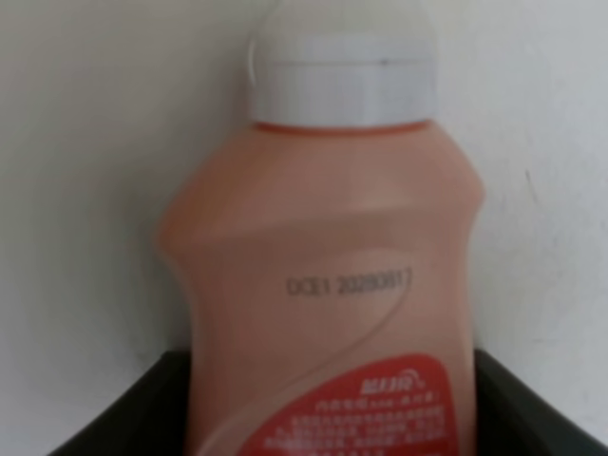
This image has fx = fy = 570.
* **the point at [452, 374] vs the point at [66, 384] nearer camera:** The point at [452, 374]
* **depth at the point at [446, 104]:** 10.3 cm
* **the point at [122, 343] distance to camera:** 11.7 cm
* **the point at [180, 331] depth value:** 11.4 cm
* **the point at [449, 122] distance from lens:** 10.4 cm
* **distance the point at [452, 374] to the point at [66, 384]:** 7.9 cm
